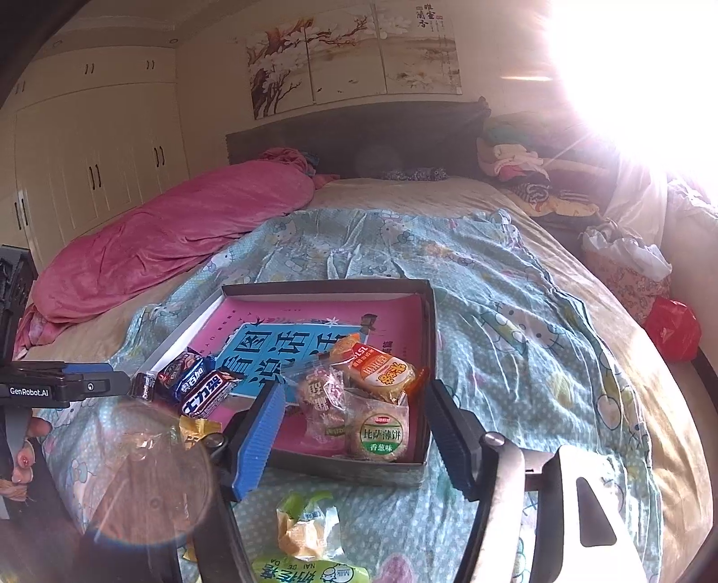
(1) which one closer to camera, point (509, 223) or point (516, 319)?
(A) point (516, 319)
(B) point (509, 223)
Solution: A
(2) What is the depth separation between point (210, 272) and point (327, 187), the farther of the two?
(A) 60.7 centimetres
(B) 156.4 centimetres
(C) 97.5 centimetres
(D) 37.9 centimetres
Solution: C
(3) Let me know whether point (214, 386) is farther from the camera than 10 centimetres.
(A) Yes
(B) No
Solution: A
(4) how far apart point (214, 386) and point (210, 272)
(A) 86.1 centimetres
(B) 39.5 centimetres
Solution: B
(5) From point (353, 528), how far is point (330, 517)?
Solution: 1.7 centimetres
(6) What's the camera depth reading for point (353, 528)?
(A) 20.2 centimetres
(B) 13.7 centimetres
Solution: B
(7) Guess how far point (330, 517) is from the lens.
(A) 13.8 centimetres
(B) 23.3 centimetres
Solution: A
